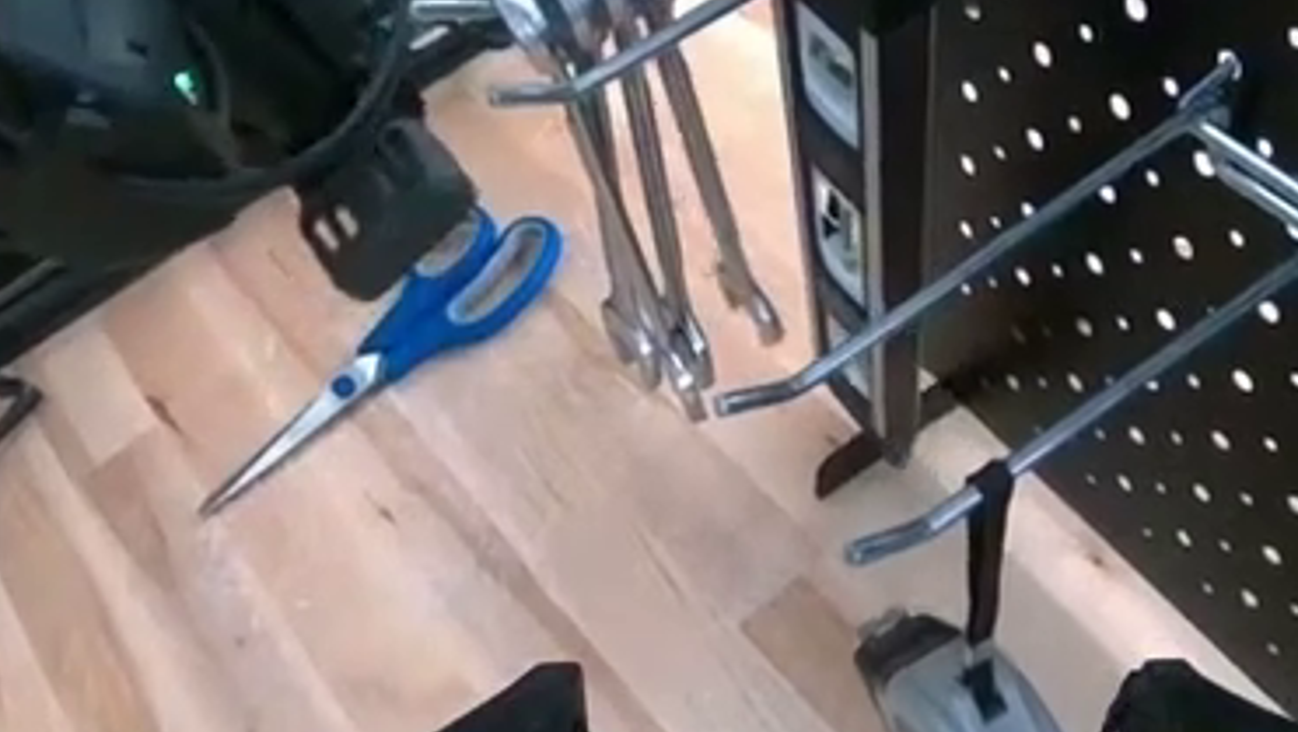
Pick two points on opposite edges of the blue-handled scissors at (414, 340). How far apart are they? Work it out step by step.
Actual span ≈ 16.9 cm
Edge pixels: (275, 471), (546, 218)
Apparent span = √((546 - 275)² + (471 - 218)²) = 371 px
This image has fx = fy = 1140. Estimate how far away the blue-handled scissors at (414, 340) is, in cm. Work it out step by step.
Distance from the camera = focal length · actual span / apparent span = 1140 · 16.9 / 371 = 51.9 cm
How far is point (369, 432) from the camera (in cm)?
49.5
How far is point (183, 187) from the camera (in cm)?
28.9
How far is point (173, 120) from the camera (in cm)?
27.5
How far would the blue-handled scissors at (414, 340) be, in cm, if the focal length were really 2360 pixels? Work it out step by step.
Distance from the camera = focal length · actual span / apparent span = 2360 · 16.9 / 371 = 107.5 cm
